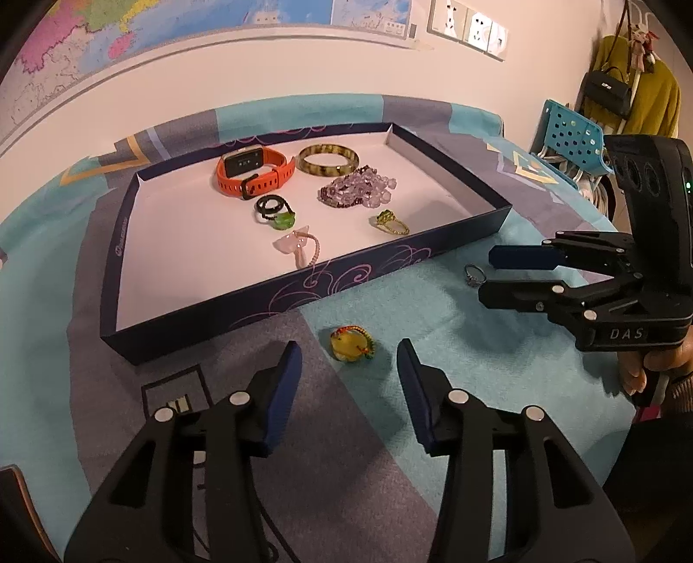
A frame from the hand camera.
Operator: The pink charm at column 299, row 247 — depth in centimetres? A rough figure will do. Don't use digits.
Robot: seventeen centimetres
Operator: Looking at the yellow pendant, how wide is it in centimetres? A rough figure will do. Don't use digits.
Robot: two centimetres
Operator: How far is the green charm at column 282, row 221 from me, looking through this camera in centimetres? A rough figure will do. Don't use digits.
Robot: eighteen centimetres
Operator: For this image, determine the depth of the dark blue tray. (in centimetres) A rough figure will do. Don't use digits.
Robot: fifteen centimetres
